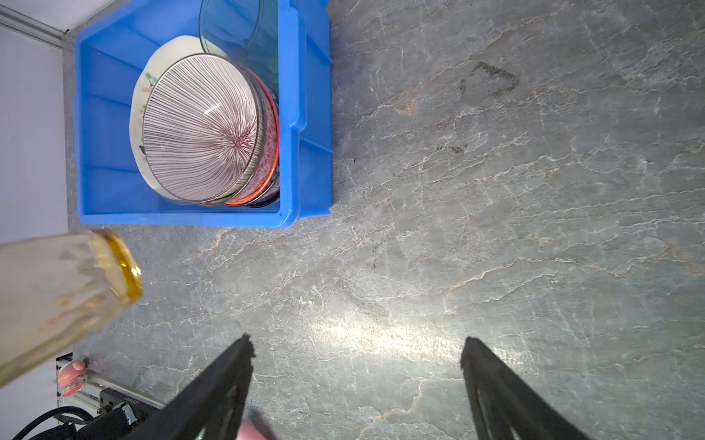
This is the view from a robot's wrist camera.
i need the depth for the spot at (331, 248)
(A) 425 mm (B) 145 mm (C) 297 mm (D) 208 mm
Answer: (C) 297 mm
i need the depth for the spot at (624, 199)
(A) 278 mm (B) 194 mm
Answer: (B) 194 mm
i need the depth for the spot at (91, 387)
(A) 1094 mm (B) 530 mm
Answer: (B) 530 mm
